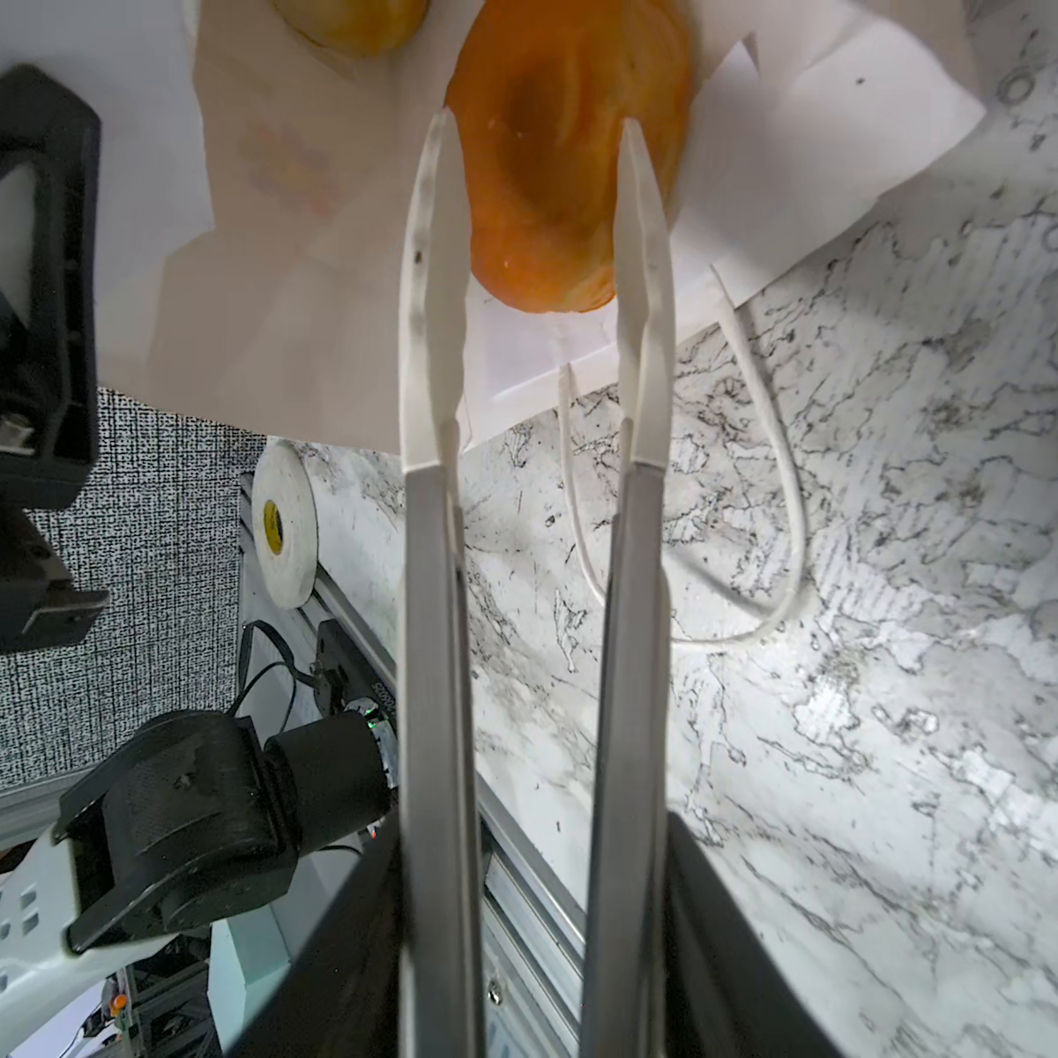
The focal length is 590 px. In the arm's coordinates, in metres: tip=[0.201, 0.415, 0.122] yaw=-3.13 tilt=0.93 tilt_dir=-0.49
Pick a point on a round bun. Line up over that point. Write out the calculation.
Round bun: at (561, 68)
Going straight down, the gripper lands at: (829, 682)
Gap right in the picture: about -0.041 m
Gap up in the picture: about 0.147 m
Picture right, in the arm's axes = (cos(yaw), sin(yaw)) = (cos(-3.13), sin(-3.13)) = (-1.000, -0.012)
Picture up, in the arm's axes = (-sin(yaw), cos(yaw)) = (0.012, -1.000)
Move = gap right * picture right + gap up * picture up = -0.041 * (-1.000, -0.012) + 0.147 * (0.012, -1.000) = (0.043, -0.147) m
Target = tip + move = (0.201, 0.415) + (0.043, -0.147) = (0.244, 0.268) m
Length of the move = sqrt(0.043^2 + (-0.147)^2) = 0.153 m
Lined up before moving (within 0.02 m)? 0.153 >= 0.02, so no
